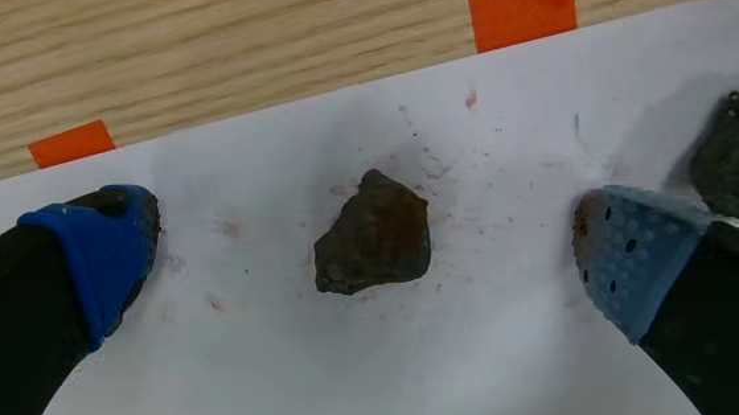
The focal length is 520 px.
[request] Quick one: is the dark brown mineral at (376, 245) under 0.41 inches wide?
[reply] No
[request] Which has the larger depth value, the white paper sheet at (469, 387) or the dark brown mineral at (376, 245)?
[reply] white paper sheet
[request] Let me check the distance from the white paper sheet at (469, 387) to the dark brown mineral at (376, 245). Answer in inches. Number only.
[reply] 2.2
